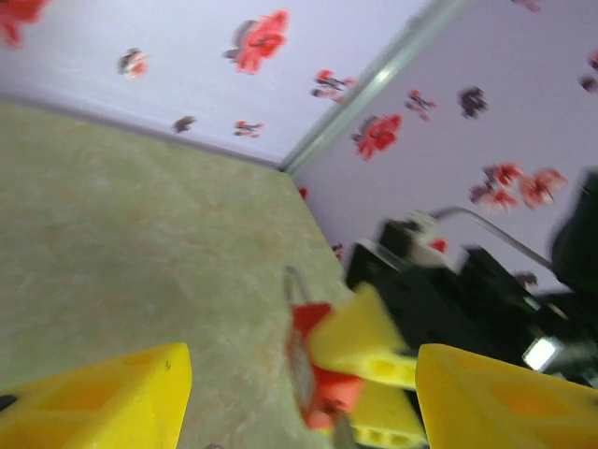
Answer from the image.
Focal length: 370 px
What does the arm have to do, in the gripper's frame, to bring its fingertips to the red padlock near column 324, row 393?
Answer: right by 9 millimeters / down by 63 millimeters / forward by 30 millimeters
